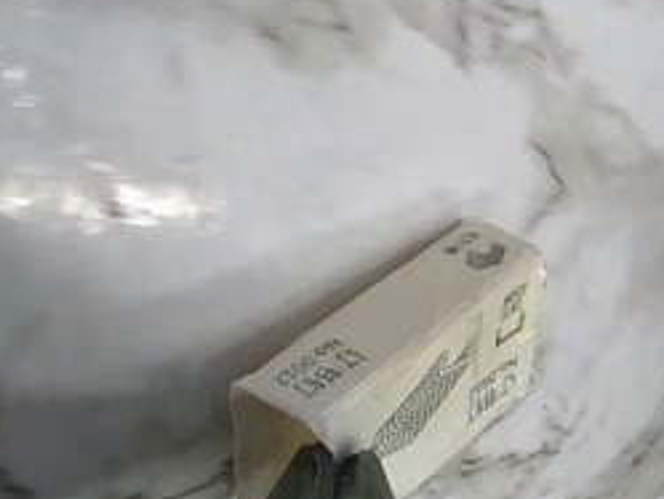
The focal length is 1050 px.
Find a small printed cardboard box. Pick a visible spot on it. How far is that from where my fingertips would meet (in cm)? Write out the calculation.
Where the fingertips would meet: pixel (338, 470), depth ≈ 14.9 cm
Small printed cardboard box: pixel (409, 358), depth ≈ 14.9 cm
Forward = object depth − fingertip depth = 14.9 − 14.9 = 0.0 cm
Right of the fingertips ≈ 1.0 cm
Down from the fingertips ≈ -1.6 cm
Total distance = √(forward² + right² + down²) = √(0.0² + 1.0² + (-1.6)²) = 1.9 cm
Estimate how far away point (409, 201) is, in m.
0.16
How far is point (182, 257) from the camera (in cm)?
13.5
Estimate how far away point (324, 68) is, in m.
0.14
